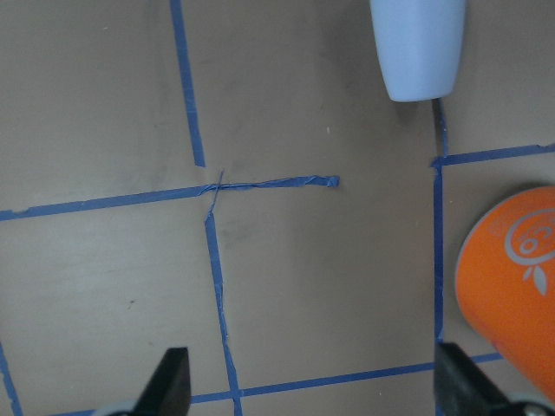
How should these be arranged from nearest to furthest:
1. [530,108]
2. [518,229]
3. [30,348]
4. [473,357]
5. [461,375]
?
[461,375]
[518,229]
[530,108]
[30,348]
[473,357]

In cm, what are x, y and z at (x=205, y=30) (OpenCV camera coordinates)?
(-6.6, -16.4, 36.8)

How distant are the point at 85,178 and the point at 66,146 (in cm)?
3.4

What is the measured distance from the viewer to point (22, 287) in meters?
0.413

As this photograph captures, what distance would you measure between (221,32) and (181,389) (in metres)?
0.324

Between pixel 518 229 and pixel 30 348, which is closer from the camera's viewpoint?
pixel 518 229

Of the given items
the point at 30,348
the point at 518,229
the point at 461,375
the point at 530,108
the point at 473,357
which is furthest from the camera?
the point at 473,357

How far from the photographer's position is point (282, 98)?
15.18 inches

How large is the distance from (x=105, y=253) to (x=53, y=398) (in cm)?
18.3

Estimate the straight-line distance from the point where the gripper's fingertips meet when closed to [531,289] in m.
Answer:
0.250

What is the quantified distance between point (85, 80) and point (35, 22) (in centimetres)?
6.3

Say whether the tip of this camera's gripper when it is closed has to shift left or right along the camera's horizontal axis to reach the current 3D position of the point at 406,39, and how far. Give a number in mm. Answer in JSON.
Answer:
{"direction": "right", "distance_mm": 91}

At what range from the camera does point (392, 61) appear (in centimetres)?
33.8

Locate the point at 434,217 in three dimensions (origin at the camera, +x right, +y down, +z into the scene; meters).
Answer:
(0.162, 0.009, 0.421)

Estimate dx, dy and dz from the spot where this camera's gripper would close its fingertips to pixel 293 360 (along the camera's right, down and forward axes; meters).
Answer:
(0.004, 0.110, 0.288)

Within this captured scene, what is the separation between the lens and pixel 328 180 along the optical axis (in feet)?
1.331

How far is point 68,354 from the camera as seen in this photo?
43.3 cm

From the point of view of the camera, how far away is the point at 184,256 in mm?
415

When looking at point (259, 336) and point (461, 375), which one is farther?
point (259, 336)

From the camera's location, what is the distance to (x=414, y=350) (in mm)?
455

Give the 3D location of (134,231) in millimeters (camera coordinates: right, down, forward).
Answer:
(-145, 23, 406)

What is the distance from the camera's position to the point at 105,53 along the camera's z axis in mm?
368

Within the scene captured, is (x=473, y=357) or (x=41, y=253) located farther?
(x=473, y=357)

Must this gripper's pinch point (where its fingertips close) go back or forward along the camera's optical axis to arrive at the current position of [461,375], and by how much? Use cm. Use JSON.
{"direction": "back", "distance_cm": 3.8}

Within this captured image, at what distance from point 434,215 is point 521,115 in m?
0.130

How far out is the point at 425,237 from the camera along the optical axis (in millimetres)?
425

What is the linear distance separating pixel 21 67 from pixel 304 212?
0.298m
